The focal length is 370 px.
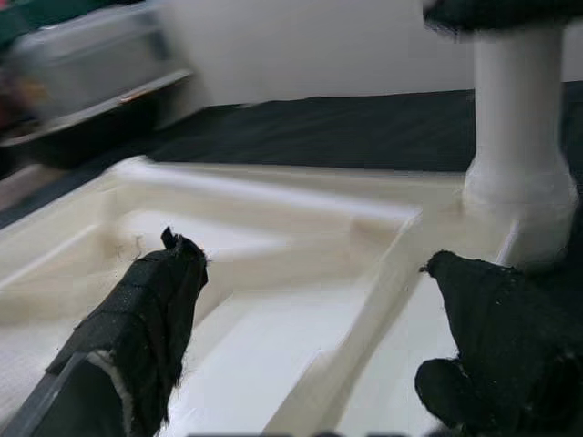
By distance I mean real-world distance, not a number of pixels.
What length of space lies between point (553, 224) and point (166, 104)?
2.533ft

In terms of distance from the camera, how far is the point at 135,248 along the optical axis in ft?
1.009

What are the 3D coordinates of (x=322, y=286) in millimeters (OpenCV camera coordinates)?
(15, 38, 212)

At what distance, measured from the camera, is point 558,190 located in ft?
0.626

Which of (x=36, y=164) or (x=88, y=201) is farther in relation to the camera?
(x=36, y=164)

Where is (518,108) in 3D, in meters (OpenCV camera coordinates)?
(0.108, -0.054, 0.181)

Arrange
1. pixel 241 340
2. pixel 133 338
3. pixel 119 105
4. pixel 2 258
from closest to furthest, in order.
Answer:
pixel 133 338, pixel 241 340, pixel 2 258, pixel 119 105

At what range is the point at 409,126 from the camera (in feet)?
1.340

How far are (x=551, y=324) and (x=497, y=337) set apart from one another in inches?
0.48

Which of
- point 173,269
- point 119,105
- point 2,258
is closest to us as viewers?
point 173,269

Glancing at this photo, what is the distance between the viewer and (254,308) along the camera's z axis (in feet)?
0.704

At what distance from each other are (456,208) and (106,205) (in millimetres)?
342

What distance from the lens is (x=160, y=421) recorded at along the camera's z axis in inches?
2.83

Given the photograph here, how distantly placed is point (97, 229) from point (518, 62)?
365mm

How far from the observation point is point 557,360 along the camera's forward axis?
58mm

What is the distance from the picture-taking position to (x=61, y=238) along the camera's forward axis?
0.365 metres

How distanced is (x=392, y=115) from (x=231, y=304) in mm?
328

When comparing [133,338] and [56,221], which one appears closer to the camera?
[133,338]

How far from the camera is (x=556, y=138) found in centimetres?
18.8

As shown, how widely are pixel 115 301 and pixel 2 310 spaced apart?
0.923ft

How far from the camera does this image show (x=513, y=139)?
0.621 feet

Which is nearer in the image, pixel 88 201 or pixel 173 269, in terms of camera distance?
pixel 173 269

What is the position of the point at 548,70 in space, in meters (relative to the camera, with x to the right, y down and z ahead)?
(0.115, -0.068, 0.169)
